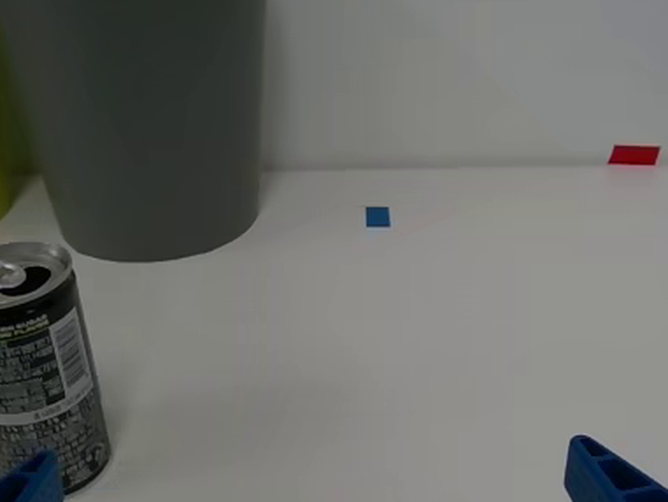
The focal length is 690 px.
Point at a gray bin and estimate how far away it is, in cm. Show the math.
Location: (137, 74)
Endpoints: (14, 87), (259, 80)
Size in pixels = √((259 - 14)² + (87 - 80)²) = 245 px
Actual size ≈ 16.2 cm
Depth = focal length · actual size / size in pixels = 690 · 16.2 / 245 = 45.6 cm
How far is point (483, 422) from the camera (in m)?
0.34
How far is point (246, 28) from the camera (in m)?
0.45
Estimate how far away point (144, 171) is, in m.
0.46
